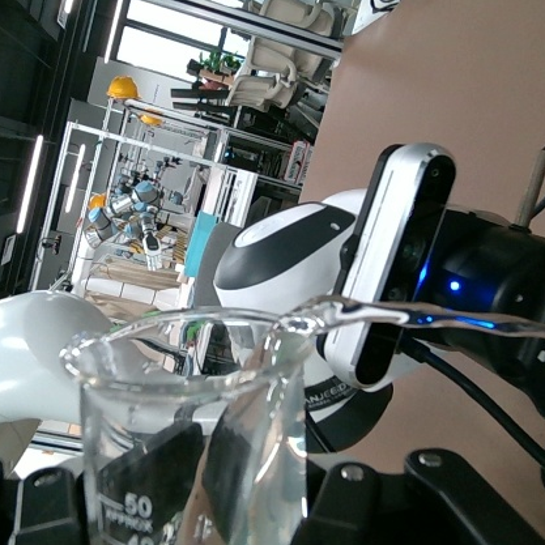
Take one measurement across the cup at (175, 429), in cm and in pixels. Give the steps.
Physical size ≈ 4.6 cm
Edges: (82, 429), (303, 429)
Size in pixels = 303 − 82 = 221 px
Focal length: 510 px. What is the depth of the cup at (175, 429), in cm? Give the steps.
Depth = focal length × physical size ÷ size in pixels = 510 × 4.6 ÷ 221 = 10.6 cm
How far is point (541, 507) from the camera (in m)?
0.381
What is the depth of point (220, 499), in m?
0.098
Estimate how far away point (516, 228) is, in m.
0.243
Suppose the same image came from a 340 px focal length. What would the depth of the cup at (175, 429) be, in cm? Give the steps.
Depth = focal length × physical size ÷ size in pixels = 340 × 4.6 ÷ 221 = 7.1 cm
